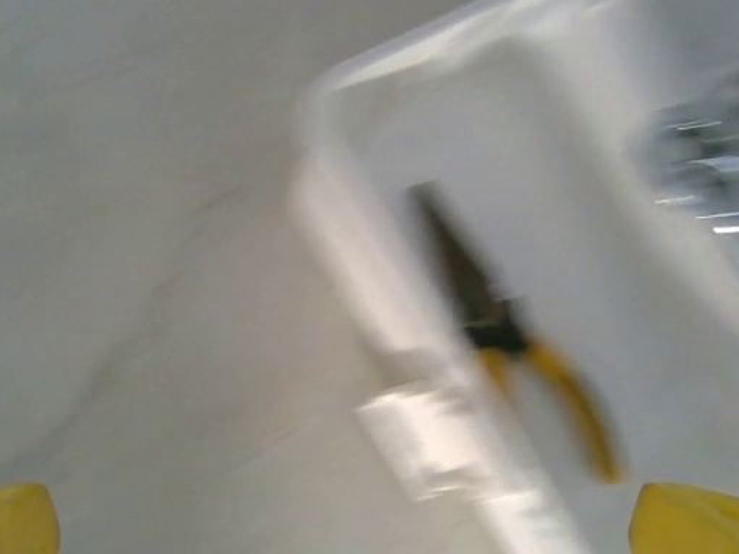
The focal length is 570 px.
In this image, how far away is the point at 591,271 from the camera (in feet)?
0.963

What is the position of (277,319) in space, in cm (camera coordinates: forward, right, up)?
(24.1, -3.9, -1.8)

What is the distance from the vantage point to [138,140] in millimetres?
234

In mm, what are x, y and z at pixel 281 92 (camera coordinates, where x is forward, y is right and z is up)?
(258, -40, 83)

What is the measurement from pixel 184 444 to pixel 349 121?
15.8 cm

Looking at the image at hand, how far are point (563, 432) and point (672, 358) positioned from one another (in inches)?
3.11

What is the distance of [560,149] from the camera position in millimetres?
300

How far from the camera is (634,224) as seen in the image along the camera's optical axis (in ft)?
1.011

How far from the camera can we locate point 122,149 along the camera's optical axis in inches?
9.12

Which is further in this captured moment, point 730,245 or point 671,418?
point 671,418

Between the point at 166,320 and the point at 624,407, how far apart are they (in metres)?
0.223

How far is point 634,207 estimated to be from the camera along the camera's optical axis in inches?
12.21

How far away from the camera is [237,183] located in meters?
0.245

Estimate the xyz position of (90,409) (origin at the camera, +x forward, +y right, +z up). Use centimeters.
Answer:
(21.2, -10.7, -5.1)

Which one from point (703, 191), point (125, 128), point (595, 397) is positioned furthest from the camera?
point (595, 397)

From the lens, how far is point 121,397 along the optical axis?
8.51 inches

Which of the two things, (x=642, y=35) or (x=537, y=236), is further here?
(x=537, y=236)

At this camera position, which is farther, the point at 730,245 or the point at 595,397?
the point at 595,397

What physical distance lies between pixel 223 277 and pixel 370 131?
0.312ft

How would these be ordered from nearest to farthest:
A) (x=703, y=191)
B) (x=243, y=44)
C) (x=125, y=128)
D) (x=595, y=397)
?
1. (x=703, y=191)
2. (x=125, y=128)
3. (x=243, y=44)
4. (x=595, y=397)

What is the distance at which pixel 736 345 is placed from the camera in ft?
1.047

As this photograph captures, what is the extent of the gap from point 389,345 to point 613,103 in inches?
5.93
